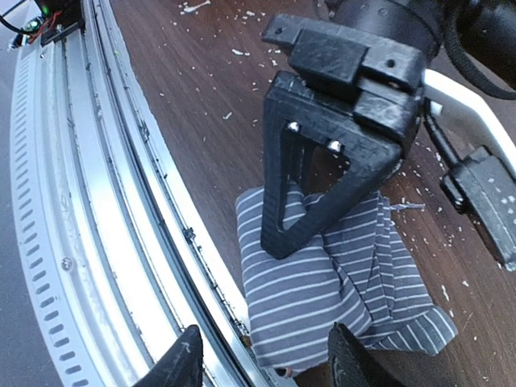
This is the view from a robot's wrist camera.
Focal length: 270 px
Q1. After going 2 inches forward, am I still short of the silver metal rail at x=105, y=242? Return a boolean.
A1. true

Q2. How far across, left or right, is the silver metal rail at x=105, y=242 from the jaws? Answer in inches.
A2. left by 4 inches

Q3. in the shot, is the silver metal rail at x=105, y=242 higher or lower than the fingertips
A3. higher

